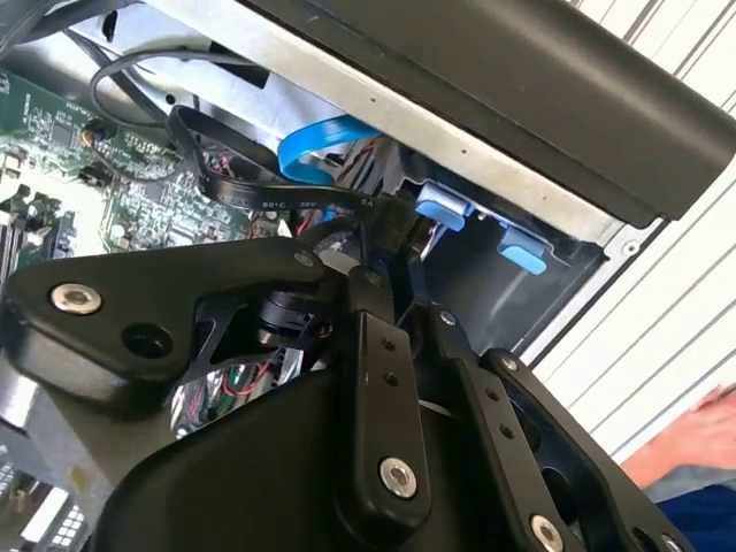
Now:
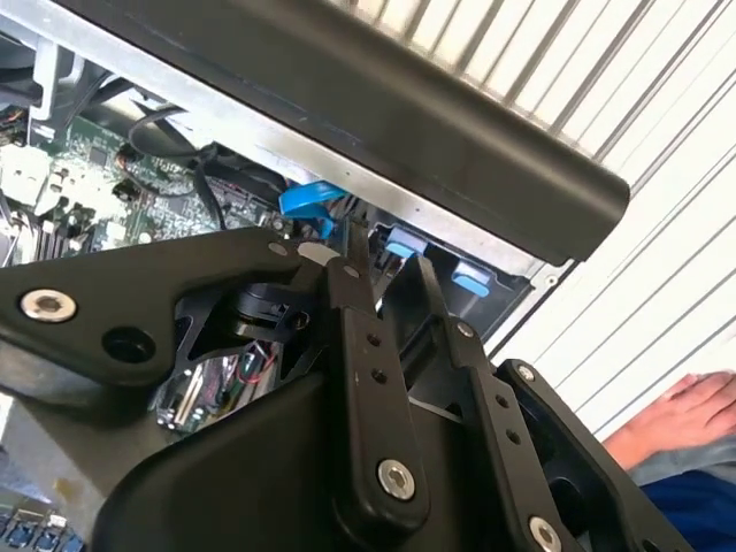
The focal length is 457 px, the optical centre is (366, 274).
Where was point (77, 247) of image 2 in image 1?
[38, 242]
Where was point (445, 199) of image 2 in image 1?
[501, 135]
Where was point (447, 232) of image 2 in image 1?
[501, 183]
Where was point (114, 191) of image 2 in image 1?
[81, 175]
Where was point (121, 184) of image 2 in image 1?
[89, 167]
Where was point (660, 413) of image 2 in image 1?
[685, 426]
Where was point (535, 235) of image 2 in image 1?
[615, 184]
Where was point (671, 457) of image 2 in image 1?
[691, 471]
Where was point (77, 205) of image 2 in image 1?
[39, 195]
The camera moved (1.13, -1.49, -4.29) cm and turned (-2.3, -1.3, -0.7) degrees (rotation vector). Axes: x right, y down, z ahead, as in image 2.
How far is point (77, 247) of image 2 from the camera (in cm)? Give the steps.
In image 1: (38, 242)
Lens distortion: small
Corrected for the turn = (38, 242) rotated by (2.3, 1.3, 0.7) degrees = (53, 220)
Shift in y = 220 - 247 = -27 px
Pixels from centre = 220 - 274 = -54 px
Depth = (focal length × move down - pixels from centre × move ahead) / shift = (457 × (-1.49) - (-54) × (-4.29)) / (-27) = (-680.93 - 231.66) / (-27) = -912.59 / (-27) = 33.8 cm
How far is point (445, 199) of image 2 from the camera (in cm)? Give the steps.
In image 1: (501, 135)
Lens distortion: small
Corrected for the turn = (501, 135) rotated by (2.3, 1.3, 0.7) degrees = (516, 115)
Shift in y = 115 - 199 = -84 px
Pixels from centre = 115 - 274 = -159 px
Depth = (focal length × move down - pixels from centre × move ahead) / shift = (457 × (-1.49) - (-159) × (-4.29)) / (-84) = (-680.93 - 682.11) / (-84) = -1363.04 / (-84) = 16.2 cm
